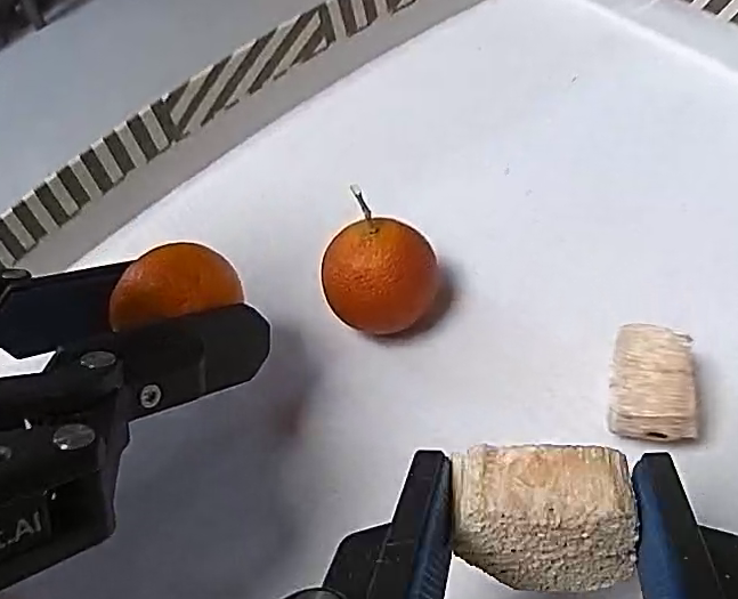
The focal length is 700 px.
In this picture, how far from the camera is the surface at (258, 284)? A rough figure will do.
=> 9 inches
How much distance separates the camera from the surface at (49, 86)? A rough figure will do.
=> 99 inches
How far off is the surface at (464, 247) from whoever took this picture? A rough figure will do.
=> 8 inches
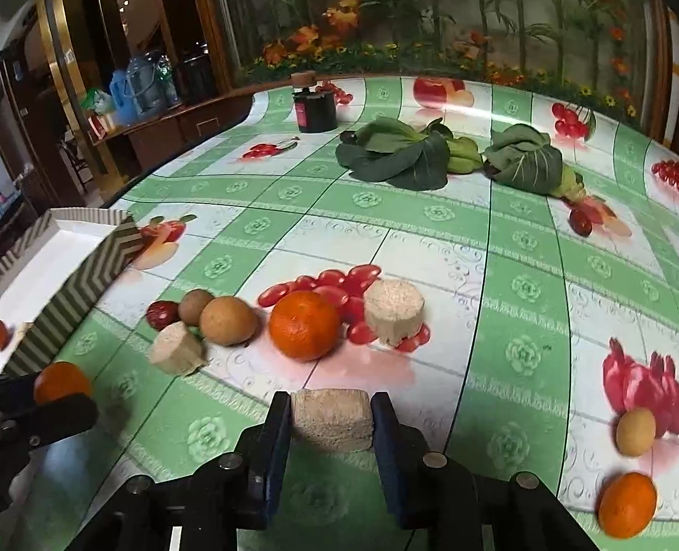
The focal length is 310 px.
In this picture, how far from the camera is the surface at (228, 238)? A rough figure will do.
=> 9 inches
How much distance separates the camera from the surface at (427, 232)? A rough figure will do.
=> 8 inches
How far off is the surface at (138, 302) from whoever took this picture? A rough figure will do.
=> 7 inches
